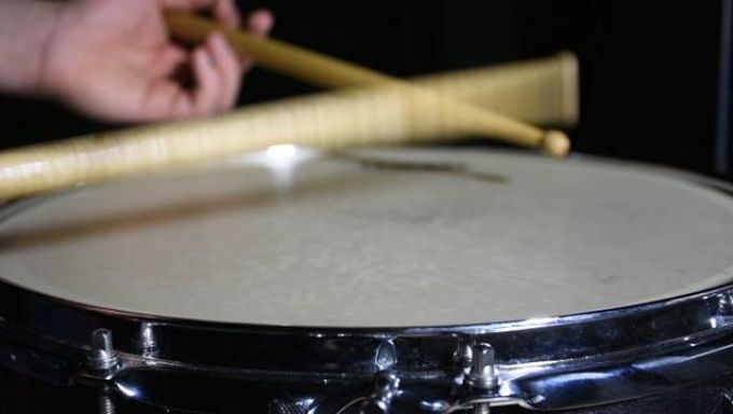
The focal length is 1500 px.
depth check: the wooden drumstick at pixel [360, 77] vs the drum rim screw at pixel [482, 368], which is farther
wooden drumstick
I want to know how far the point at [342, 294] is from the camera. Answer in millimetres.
788
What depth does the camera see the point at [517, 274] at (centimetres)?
81.6
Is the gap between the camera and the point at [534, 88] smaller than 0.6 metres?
no
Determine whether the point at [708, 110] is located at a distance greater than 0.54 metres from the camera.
yes
